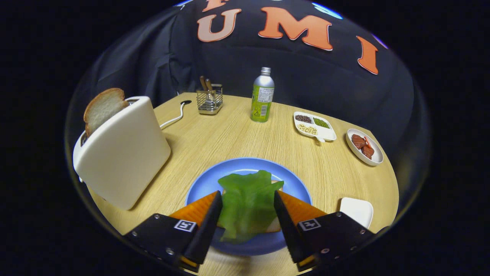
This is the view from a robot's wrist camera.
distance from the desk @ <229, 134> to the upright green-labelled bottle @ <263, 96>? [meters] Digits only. 0.155
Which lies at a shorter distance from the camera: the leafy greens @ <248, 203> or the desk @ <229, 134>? leafy greens
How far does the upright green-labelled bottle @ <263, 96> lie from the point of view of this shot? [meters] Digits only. 0.330
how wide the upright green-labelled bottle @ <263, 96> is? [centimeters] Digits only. 6.0
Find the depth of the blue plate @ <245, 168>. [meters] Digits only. 0.222
